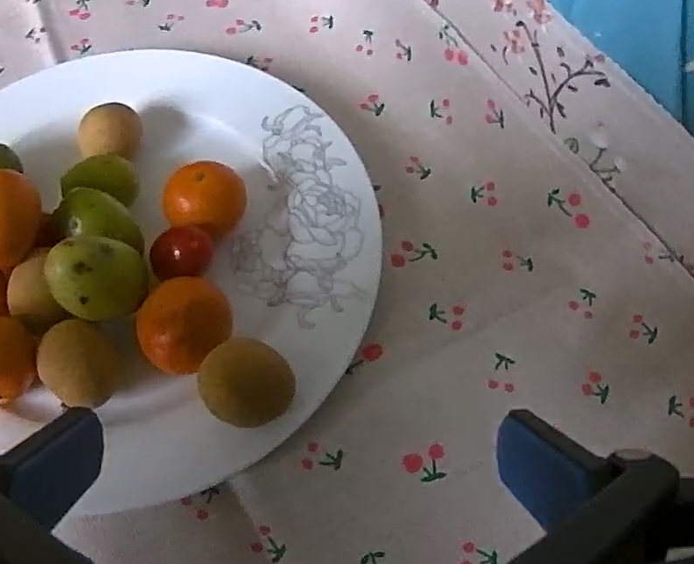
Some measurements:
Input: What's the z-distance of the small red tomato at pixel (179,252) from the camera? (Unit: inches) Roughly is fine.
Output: Around 8 inches.
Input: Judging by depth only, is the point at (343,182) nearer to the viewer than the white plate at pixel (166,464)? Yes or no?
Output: No
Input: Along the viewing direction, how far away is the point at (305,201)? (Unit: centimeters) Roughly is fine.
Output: Depth: 25 centimeters.
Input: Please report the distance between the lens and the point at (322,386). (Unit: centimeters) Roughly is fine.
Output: 20 centimeters from the camera.
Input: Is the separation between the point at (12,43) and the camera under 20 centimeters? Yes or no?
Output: No
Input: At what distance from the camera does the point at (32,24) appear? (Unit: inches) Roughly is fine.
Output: It's 12 inches away.
